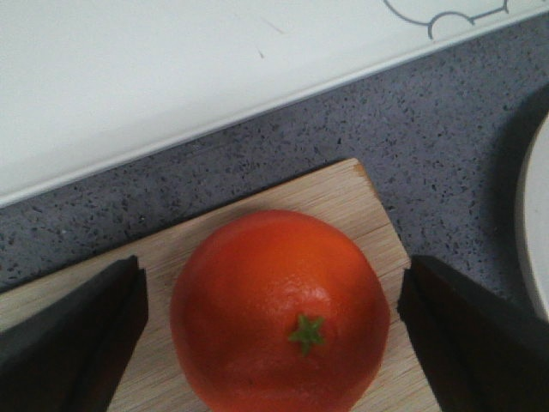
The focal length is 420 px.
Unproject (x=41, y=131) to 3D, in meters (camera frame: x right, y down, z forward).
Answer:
(-0.102, -0.024, 0.186)

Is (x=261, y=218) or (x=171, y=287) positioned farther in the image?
(x=171, y=287)

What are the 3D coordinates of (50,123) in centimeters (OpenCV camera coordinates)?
(-9.9, -2.8, 18.7)

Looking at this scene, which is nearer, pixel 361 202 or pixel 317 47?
pixel 361 202

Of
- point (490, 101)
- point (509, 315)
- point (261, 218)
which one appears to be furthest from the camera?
point (490, 101)

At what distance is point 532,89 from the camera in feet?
0.794

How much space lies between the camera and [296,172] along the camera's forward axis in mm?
203

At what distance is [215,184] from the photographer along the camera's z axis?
0.194m

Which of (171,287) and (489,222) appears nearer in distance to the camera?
(171,287)

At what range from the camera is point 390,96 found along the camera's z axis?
225mm

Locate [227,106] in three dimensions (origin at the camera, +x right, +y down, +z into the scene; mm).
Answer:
(-23, -39, 201)

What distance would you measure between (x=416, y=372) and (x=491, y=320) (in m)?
0.113

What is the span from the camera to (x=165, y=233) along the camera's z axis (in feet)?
0.555

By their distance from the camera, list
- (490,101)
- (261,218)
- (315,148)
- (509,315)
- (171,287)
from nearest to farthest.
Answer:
(509,315)
(261,218)
(171,287)
(315,148)
(490,101)

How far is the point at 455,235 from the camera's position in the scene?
21.0cm

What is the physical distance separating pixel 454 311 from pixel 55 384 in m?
0.075

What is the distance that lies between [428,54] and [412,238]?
0.101 m

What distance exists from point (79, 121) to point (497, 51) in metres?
0.229

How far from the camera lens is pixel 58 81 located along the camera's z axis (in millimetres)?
194

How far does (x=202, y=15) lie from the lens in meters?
0.216

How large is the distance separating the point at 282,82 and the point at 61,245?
0.125 m

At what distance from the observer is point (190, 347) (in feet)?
0.397

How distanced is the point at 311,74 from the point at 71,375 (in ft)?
0.576
